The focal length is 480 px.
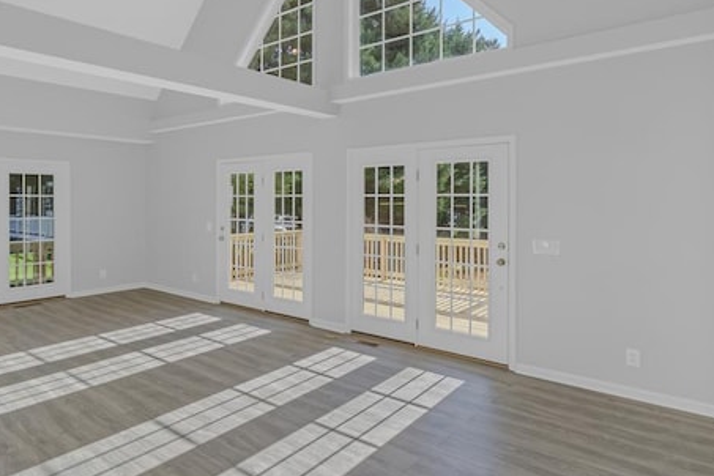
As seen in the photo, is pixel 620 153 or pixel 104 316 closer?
pixel 620 153

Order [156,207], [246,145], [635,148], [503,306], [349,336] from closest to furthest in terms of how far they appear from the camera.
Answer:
[635,148] → [503,306] → [349,336] → [246,145] → [156,207]

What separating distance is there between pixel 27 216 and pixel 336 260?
4.74 meters

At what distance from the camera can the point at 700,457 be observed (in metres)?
2.83

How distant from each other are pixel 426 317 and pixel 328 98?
100 inches

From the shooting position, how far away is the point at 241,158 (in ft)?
20.9

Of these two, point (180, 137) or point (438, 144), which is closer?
point (438, 144)

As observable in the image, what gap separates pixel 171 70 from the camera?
3.69m

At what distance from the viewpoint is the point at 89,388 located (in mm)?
3841

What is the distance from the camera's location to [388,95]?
4.83 m

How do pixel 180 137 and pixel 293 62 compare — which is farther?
pixel 180 137

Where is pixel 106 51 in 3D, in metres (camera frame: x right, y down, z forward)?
(-1.76, -1.31, 3.32)

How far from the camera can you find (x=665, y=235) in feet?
11.3

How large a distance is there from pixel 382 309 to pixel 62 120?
206 inches

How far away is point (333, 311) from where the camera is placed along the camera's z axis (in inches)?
218

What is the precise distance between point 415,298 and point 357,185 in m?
1.37

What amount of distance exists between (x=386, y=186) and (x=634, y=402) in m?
2.83

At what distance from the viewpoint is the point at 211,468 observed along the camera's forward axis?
273 centimetres

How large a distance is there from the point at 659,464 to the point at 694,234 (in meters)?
1.55

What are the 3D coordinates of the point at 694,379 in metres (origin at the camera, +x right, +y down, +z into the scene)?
(2.34, 0.97, 3.39)

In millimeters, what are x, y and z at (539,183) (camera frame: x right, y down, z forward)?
(1520, -458, 3977)

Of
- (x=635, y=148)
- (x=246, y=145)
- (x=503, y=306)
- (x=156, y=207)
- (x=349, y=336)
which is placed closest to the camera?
(x=635, y=148)

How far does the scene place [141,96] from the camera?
752 cm
